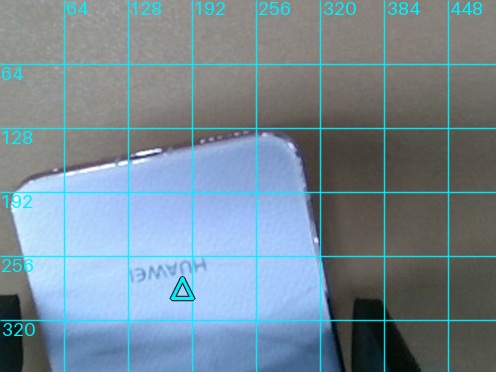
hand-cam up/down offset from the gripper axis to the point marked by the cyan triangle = Up: 0.02 m
